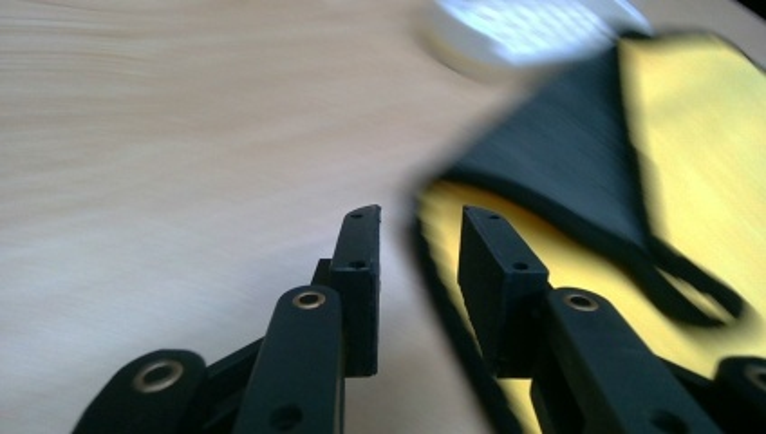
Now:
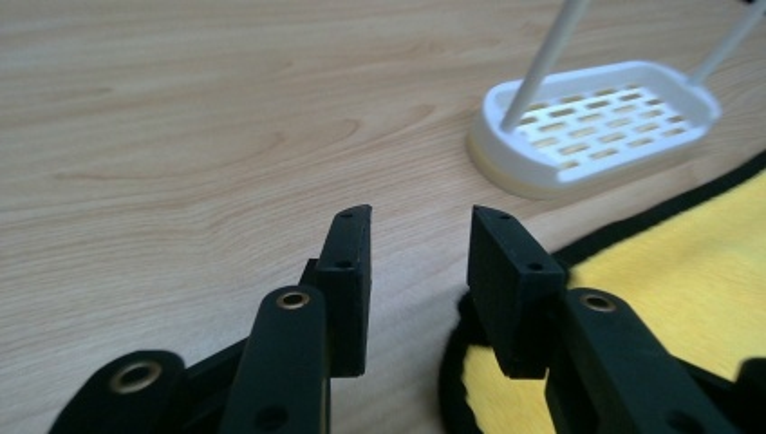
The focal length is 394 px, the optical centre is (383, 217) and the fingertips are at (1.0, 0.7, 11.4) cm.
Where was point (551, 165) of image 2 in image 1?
[490, 34]
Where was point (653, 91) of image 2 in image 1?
[581, 2]
